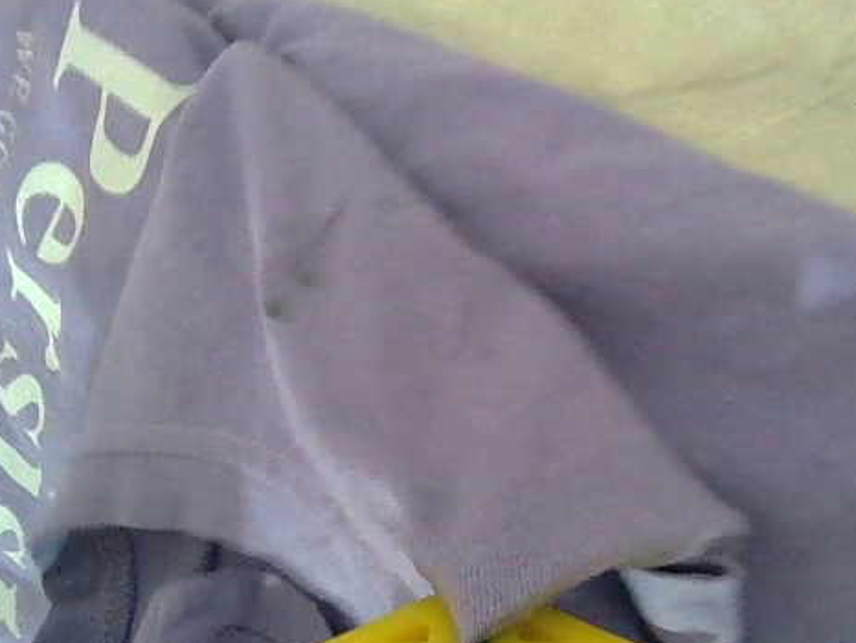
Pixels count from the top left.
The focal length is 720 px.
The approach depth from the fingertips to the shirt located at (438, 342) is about 5 cm.
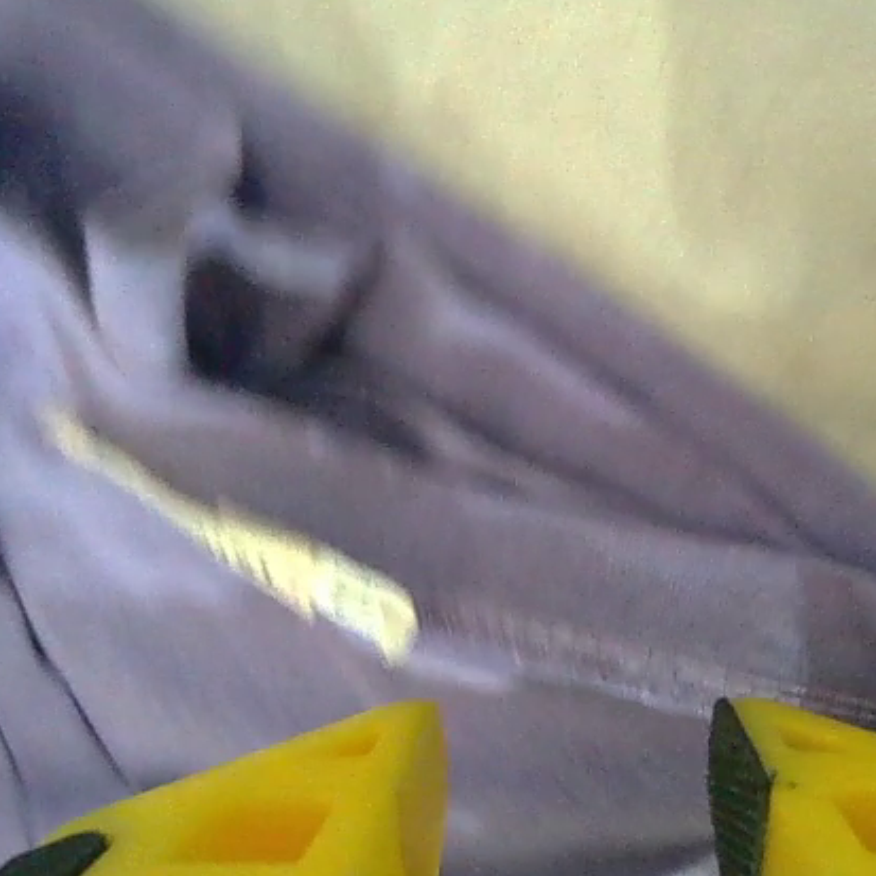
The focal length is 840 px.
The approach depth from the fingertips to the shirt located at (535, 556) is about 3 cm.
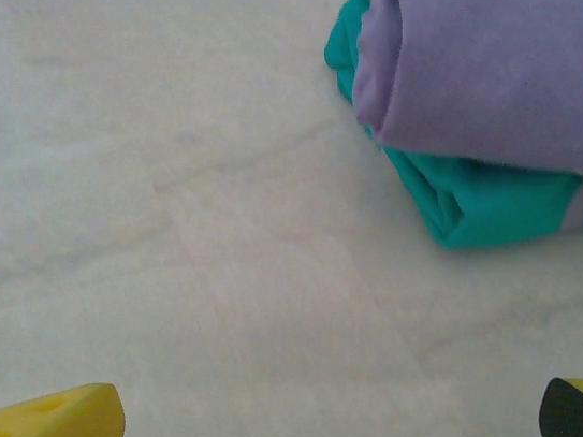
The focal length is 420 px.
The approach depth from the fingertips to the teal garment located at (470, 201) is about 8 cm.
